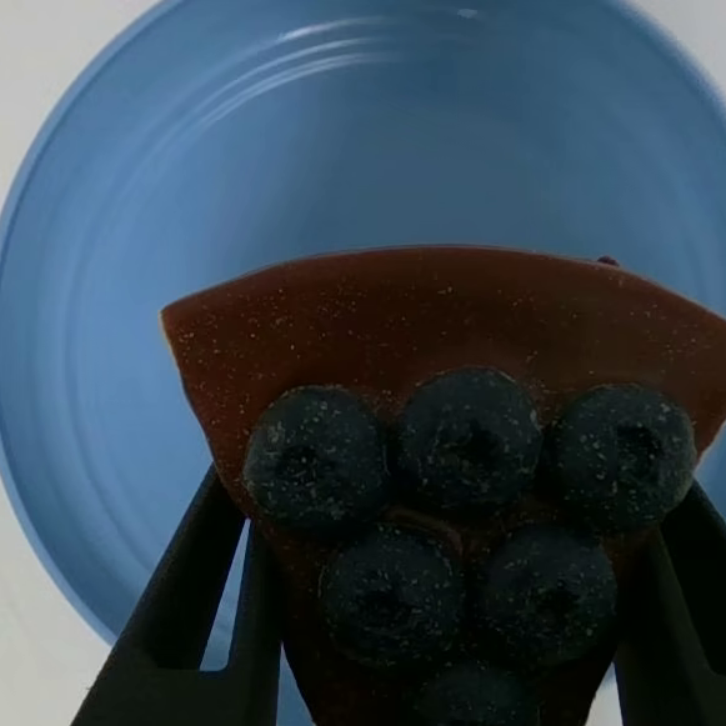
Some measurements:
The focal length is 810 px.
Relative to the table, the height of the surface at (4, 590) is 0.0 cm.
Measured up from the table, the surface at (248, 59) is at 1.7 cm.
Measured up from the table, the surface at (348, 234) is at 0.0 cm.
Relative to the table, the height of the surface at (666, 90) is 2.1 cm.
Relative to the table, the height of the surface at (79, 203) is 1.8 cm.
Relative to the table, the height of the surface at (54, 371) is 1.7 cm.
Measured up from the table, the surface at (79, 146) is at 2.3 cm.
